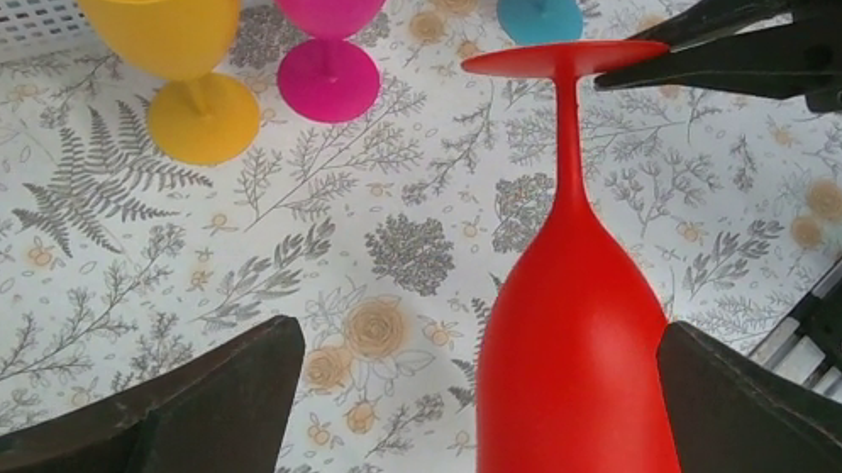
Toward the white basket seen at column 7, row 17, the patterned cloth seen at column 102, row 260 must move in the image in this vertical direction: up.
In the image, the sideways direction away from the white basket seen at column 7, row 17 for the gripper is right.
The gripper lines up with the patterned cloth seen at column 102, row 260 by moving to the left.
